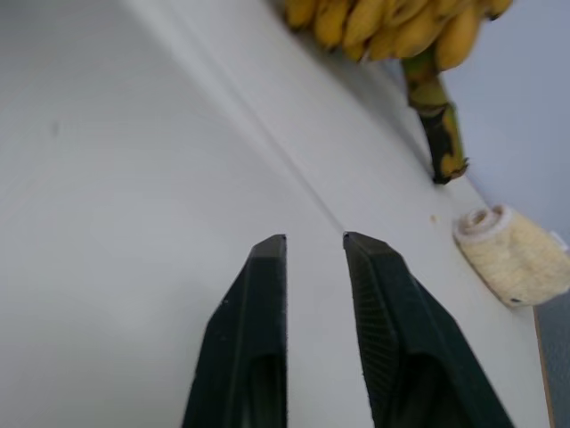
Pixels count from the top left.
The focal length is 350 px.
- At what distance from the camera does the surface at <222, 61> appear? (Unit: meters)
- 0.260 m
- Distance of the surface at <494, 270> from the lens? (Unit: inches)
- 15.4 in
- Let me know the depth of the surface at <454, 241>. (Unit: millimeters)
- 420 mm
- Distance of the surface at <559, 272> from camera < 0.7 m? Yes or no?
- yes
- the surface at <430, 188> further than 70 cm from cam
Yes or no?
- no
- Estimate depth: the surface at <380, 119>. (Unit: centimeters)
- 44.8 cm
